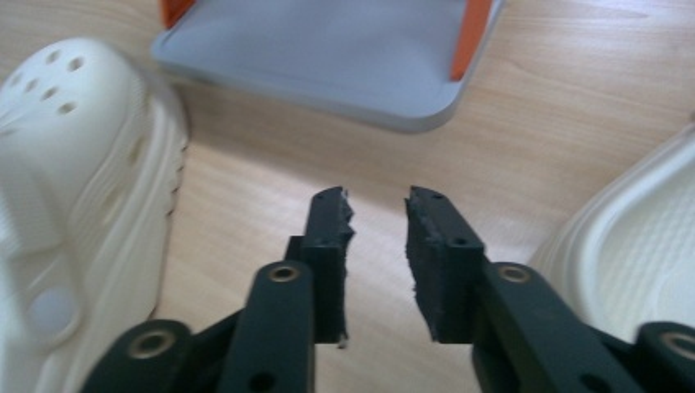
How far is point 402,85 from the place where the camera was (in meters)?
0.20

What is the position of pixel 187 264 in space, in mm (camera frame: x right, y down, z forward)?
(-84, 35, 187)

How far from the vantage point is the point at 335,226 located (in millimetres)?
83

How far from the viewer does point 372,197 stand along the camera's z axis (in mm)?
181

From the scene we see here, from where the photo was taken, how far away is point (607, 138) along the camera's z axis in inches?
6.62

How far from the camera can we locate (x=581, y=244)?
0.473 ft

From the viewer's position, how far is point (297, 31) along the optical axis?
0.25m

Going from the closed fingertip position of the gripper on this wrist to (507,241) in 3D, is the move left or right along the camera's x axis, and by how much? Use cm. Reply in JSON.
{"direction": "right", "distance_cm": 6.2}

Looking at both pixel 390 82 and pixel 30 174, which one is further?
pixel 390 82

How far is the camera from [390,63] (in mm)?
211

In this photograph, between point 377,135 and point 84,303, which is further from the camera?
point 377,135

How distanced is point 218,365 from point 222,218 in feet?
0.47

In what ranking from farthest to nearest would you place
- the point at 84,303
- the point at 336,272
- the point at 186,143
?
the point at 186,143 > the point at 84,303 > the point at 336,272

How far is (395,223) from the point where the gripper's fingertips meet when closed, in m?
0.06

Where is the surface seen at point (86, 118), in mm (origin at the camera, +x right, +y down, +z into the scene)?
(-124, -38, 169)

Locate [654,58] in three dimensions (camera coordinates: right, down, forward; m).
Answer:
(0.160, -0.072, 0.183)

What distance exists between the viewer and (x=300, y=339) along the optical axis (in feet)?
0.18

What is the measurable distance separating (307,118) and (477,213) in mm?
113

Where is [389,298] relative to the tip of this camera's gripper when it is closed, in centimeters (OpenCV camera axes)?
(1.0, 3.6, 4.3)

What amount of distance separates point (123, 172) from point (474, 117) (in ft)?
0.60

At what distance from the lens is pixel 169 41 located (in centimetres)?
27.8

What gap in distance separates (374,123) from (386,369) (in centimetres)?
12.6

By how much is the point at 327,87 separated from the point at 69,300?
0.16 metres

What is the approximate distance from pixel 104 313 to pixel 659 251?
0.751ft

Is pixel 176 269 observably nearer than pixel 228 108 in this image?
Yes

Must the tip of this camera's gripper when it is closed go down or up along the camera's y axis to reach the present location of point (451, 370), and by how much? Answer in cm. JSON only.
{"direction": "down", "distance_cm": 5.9}

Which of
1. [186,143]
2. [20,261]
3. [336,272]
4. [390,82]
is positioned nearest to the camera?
[336,272]
